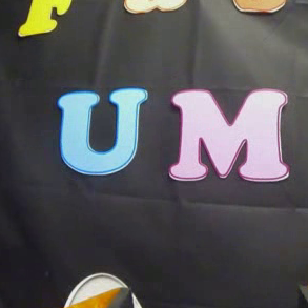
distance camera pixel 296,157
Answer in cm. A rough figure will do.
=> About 94 cm.
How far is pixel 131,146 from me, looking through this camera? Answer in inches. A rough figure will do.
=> About 42 in.
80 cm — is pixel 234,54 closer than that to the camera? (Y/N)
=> N.
